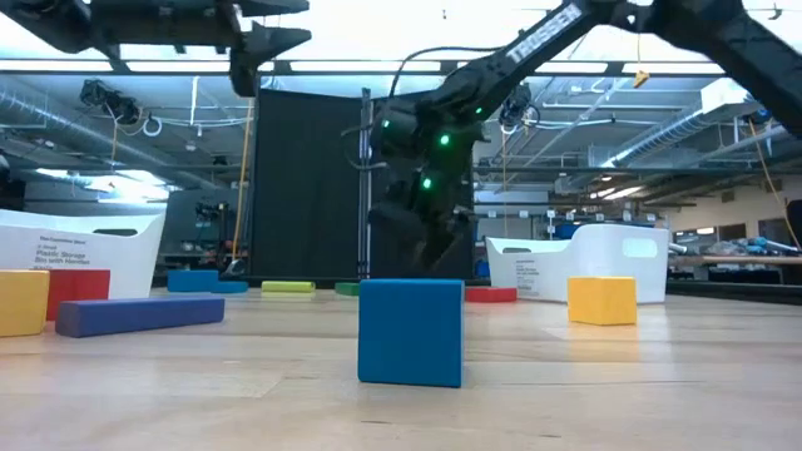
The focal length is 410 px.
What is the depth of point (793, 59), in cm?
39.4
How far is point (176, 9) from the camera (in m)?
0.412
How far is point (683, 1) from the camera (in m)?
0.421
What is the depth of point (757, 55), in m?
0.405
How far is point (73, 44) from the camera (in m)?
0.427
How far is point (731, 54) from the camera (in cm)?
41.9
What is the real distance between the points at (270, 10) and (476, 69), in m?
0.242
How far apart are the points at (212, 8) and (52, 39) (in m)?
0.165
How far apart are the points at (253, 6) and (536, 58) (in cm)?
32.3
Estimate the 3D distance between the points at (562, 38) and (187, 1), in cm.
41.1
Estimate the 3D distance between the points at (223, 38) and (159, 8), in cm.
6.6
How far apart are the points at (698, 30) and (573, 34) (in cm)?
12.4
